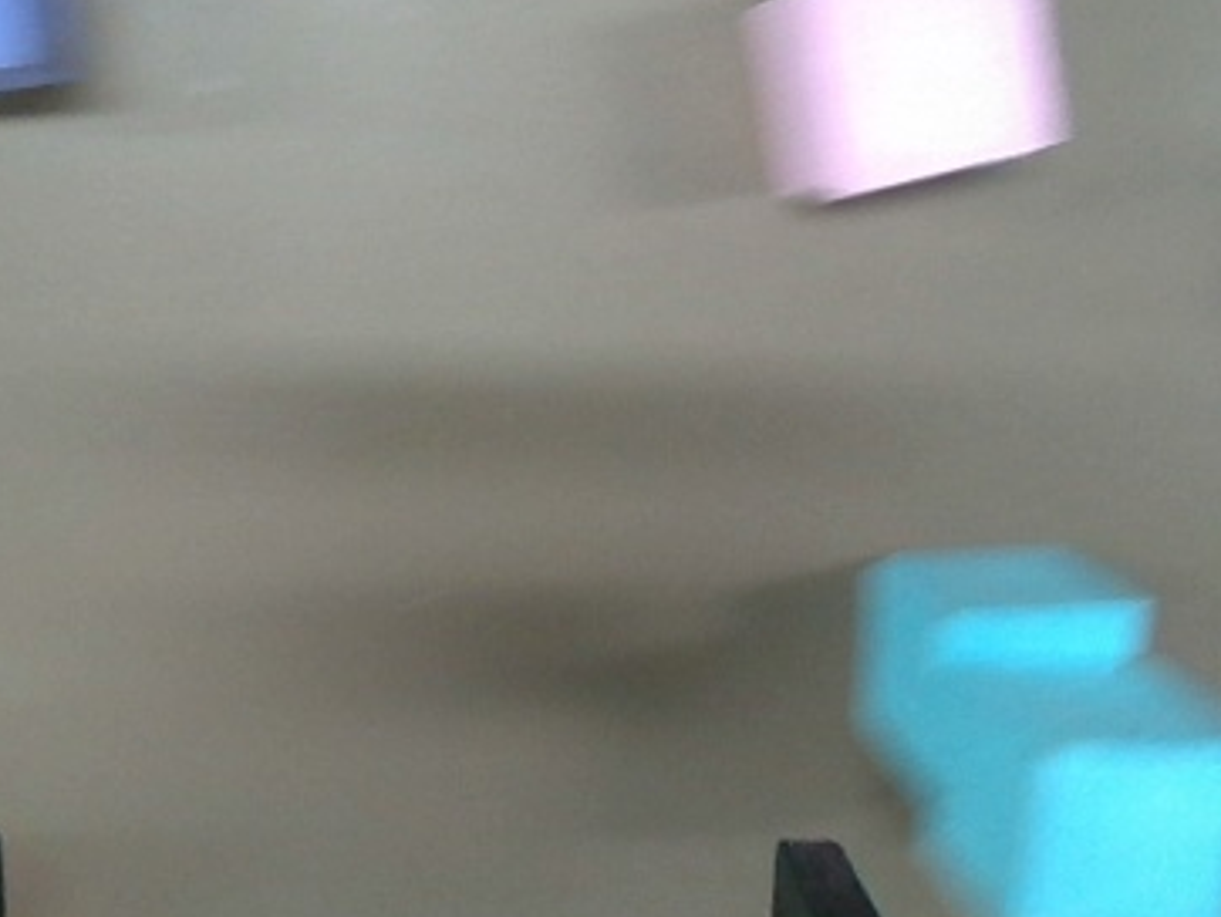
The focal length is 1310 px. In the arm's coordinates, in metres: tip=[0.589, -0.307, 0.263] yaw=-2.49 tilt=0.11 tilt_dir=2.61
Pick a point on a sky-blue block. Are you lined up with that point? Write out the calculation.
Sky-blue block: at (1084, 783)
Spot straight below the gripper: (409, 409)
Gap right in the image: about 0.169 m
Gap up in the image: about -0.075 m
Image right, in the arm's axes = (cos(yaw), sin(yaw)) = (cos(-2.49), sin(-2.49)) = (-0.795, -0.606)
Image up, in the arm's axes = (-sin(yaw), cos(yaw)) = (0.606, -0.795)
Move = gap right * image right + gap up * image up = 0.169 * (-0.795, -0.606) + (-0.075) * (0.606, -0.795) = (-0.180, -0.043) m
Target = tip + move = (0.589, -0.307) + (-0.180, -0.043) = (0.409, -0.350) m
Length of the move = sqrt((-0.180)^2 + (-0.043)^2) = 0.185 m
Lined up (within 0.02 m)? 0.185 >= 0.02, so no
